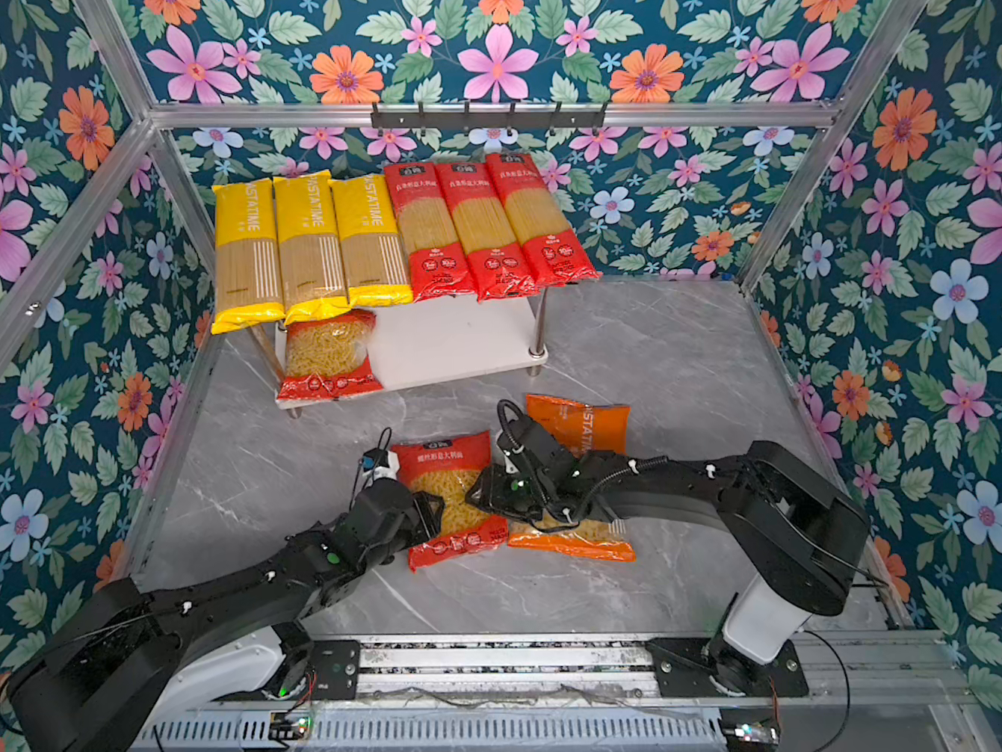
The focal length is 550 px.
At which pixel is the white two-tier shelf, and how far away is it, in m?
(416, 344), 1.024 m
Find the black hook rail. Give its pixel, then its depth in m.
(420, 120), 0.936 m
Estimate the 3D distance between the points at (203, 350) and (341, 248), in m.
0.582
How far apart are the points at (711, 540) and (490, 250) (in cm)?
58.5
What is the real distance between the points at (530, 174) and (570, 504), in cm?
49.1
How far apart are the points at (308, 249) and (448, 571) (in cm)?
52.8
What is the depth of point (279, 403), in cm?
95.3
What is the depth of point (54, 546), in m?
0.775
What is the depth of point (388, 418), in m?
1.013
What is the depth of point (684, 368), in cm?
108.5
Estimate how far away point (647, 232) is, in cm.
117.9
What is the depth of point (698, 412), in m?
1.024
